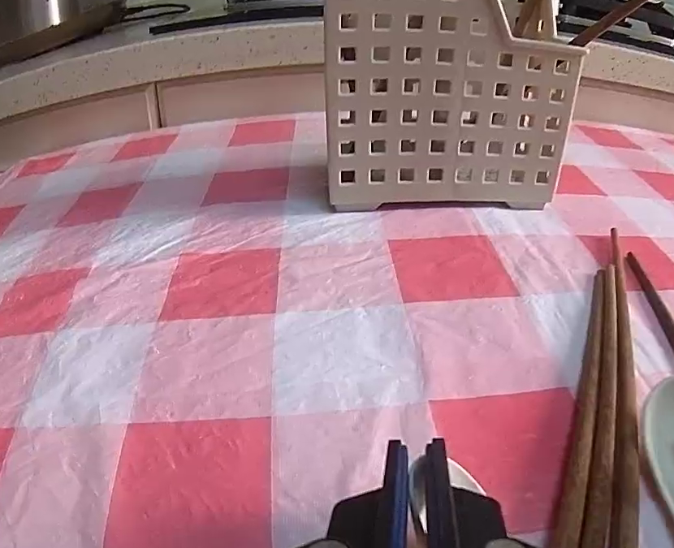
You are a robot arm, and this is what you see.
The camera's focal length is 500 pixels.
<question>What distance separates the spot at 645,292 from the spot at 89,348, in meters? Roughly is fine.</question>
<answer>Approx. 0.27 meters.</answer>
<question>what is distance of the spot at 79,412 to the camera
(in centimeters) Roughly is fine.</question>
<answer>Approx. 18 centimeters.</answer>
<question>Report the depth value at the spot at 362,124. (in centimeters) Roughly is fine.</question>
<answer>Approx. 27 centimeters.</answer>
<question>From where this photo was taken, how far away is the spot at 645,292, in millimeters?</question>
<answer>Approx. 223 millimeters.</answer>
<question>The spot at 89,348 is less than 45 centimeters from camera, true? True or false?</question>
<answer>True.</answer>
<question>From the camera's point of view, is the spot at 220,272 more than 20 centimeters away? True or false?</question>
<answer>True.</answer>
